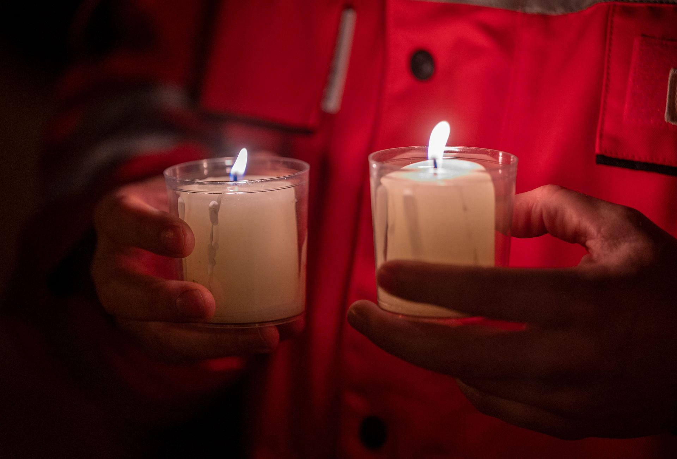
Q: I'd like to know how much farther the spot at (479, 33) is than the candle flame at (438, 143) from where the camera is. A rough figure will do.
A: 9 cm
Q: What is the Euclidean distance between the candle flame at (438, 143) and the spot at (526, 16)? A rough figure will do.
A: 13 cm
Q: What's the depth of the lit candle at (434, 217) in this frame? A rough figure will do.
A: 24 cm
Q: Which is further off, the spot at (526, 16) or the spot at (653, 270)?
A: the spot at (526, 16)
Q: What's the camera's distance to the spot at (432, 390)? A rough figure will do.
A: 36 cm
